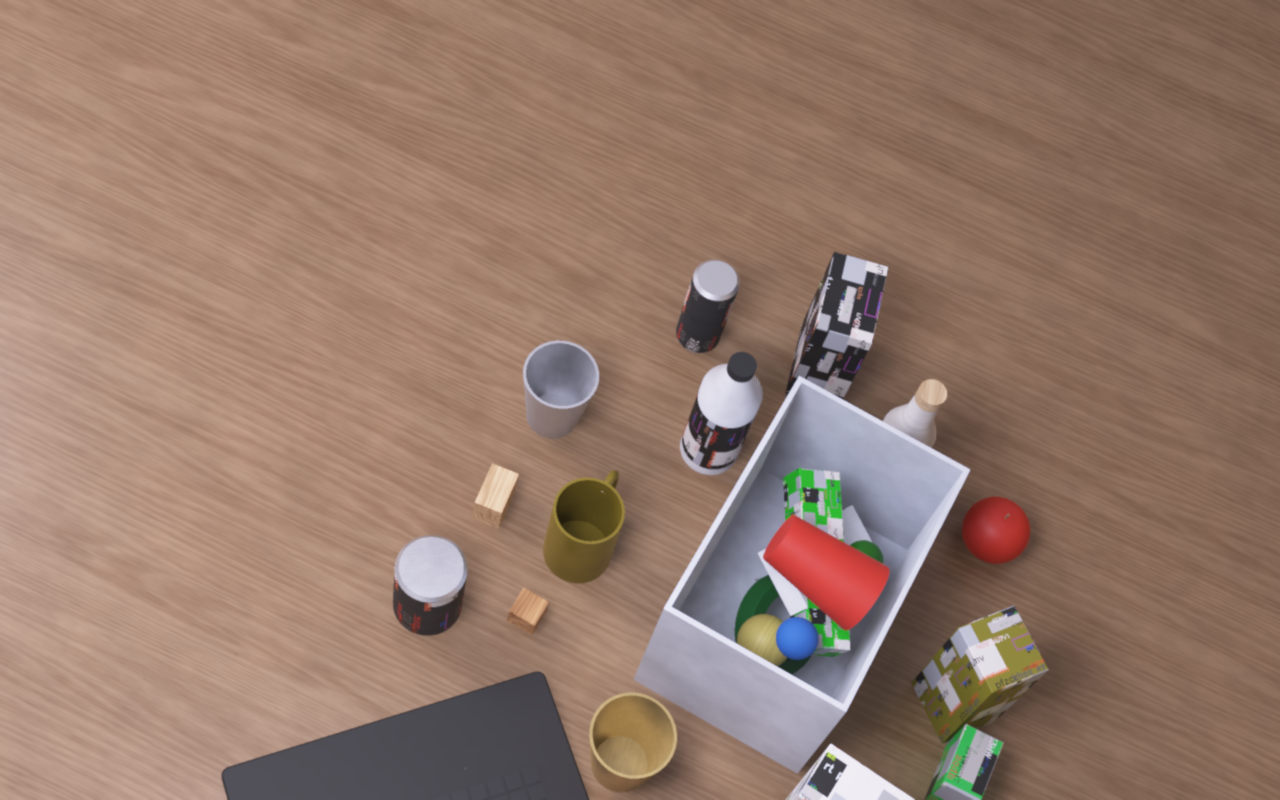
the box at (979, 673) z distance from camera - 1.88 m
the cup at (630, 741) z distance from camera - 1.98 m
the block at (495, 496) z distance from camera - 2.04 m
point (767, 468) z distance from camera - 2.13 m
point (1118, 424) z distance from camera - 2.24 m
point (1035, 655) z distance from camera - 1.89 m
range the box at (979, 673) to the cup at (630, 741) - 0.37 m
